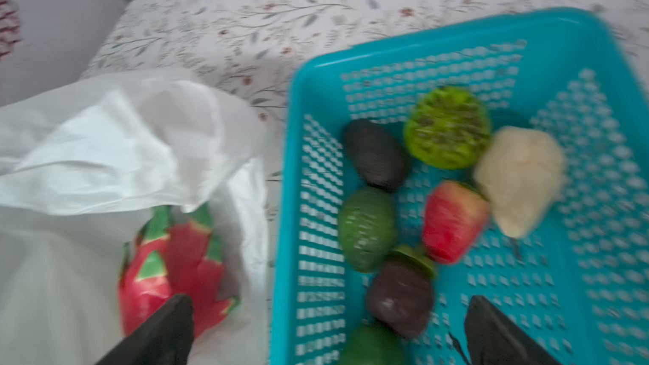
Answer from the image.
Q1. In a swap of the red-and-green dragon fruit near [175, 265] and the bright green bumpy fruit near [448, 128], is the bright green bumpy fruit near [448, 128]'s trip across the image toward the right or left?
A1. left

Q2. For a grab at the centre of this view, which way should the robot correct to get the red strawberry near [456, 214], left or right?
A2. right

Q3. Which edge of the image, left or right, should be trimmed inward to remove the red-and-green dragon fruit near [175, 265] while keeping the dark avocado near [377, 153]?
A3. left

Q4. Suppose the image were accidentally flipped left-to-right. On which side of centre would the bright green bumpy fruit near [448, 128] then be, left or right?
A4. left

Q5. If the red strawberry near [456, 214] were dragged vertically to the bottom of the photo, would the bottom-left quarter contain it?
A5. no

